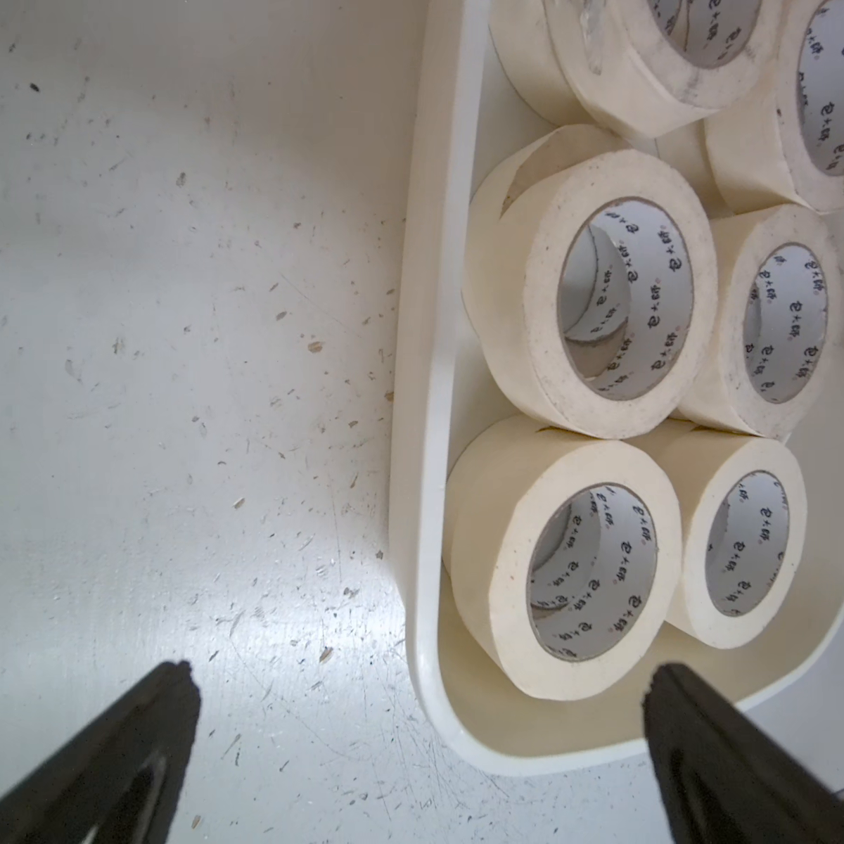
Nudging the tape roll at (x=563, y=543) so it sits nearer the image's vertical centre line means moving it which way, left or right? left
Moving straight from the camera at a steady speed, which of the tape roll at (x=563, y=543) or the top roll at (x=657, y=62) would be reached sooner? the top roll
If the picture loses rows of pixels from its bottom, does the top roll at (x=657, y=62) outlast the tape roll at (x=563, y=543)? yes
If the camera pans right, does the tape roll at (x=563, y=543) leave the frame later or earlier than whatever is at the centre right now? later
